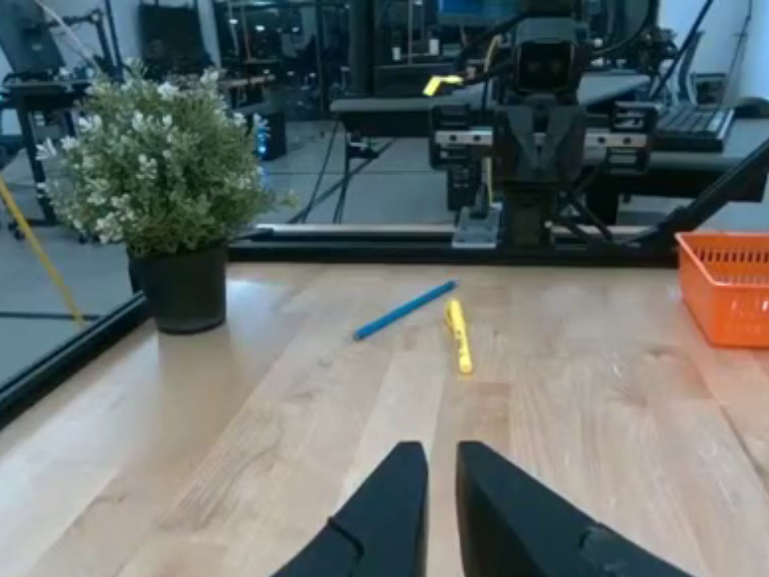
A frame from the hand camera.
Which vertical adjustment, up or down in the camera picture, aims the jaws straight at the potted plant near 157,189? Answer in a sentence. Aiming the end effector at the potted plant near 157,189 requires, in the camera image, a move up.
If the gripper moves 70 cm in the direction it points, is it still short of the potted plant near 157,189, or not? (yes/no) No
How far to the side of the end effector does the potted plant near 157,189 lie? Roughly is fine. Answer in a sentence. The off-center distance of the potted plant near 157,189 from the gripper centerline is 18 cm to the left.
